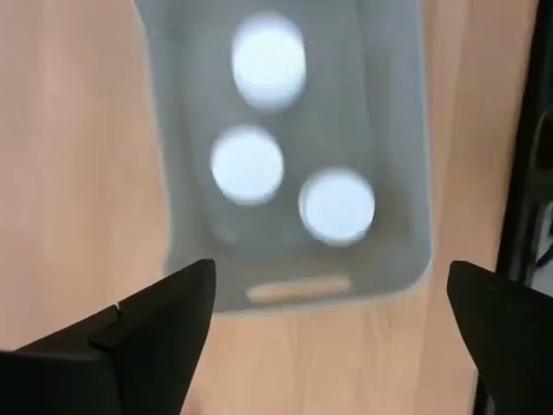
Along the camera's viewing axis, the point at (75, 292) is eleven inches out.
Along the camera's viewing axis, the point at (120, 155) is ten inches out.
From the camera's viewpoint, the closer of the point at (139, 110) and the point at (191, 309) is the point at (191, 309).
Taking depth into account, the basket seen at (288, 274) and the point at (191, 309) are seven inches apart.
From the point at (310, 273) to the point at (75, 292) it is seven inches.
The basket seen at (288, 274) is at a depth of ten inches.
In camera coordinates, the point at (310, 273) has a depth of ten inches.
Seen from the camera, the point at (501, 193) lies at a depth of ten inches.
